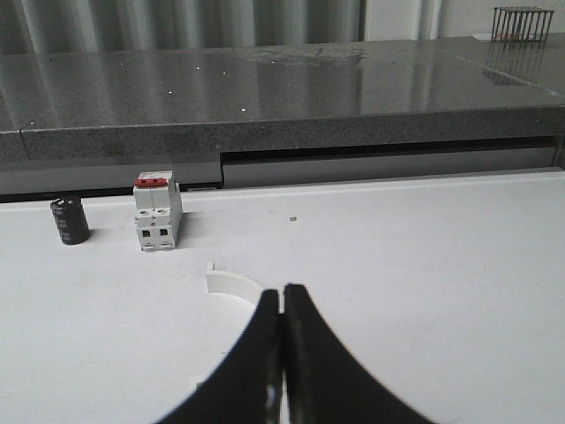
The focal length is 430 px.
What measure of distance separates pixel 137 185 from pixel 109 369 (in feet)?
0.612

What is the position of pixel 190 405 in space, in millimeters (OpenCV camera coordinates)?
(-13, 30, 66)

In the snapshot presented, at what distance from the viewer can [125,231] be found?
0.489 metres

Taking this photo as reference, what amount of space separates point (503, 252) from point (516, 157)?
21.5 centimetres

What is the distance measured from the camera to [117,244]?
46.8 centimetres

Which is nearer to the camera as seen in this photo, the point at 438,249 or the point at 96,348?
the point at 96,348

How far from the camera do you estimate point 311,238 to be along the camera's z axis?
1.539 ft

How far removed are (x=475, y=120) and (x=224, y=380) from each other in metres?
0.557

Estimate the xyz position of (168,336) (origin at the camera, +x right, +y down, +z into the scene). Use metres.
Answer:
(-0.089, 0.108, 0.350)

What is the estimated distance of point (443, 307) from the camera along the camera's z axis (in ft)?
1.218

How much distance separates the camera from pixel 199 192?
570mm

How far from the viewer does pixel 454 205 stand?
1.726 ft

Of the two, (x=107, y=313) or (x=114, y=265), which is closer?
(x=107, y=313)

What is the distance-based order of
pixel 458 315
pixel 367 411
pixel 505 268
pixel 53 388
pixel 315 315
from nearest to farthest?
pixel 367 411
pixel 315 315
pixel 53 388
pixel 458 315
pixel 505 268

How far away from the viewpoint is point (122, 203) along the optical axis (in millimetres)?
549

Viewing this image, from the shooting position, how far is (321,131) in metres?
0.542

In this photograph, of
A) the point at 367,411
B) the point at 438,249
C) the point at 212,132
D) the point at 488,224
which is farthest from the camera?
the point at 212,132

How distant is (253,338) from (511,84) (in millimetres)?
693

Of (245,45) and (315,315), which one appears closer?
(315,315)

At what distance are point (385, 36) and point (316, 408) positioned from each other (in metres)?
1.080

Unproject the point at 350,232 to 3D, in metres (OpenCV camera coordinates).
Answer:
(0.077, 0.034, 0.478)

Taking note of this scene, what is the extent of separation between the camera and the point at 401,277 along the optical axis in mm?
407

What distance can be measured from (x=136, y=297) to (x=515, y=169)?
518mm
